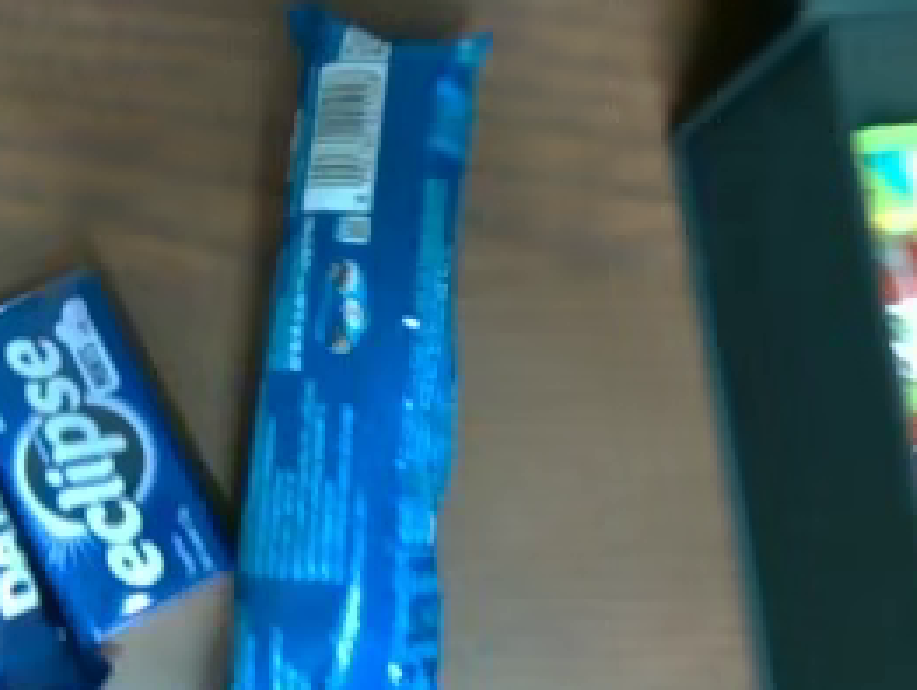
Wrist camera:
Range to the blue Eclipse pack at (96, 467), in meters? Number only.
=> 0.256
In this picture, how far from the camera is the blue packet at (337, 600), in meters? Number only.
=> 0.244
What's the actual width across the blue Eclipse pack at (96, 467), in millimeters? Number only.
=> 37
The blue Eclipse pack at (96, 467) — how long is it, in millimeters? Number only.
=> 76
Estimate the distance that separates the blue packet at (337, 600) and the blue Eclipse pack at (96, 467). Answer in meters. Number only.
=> 0.062
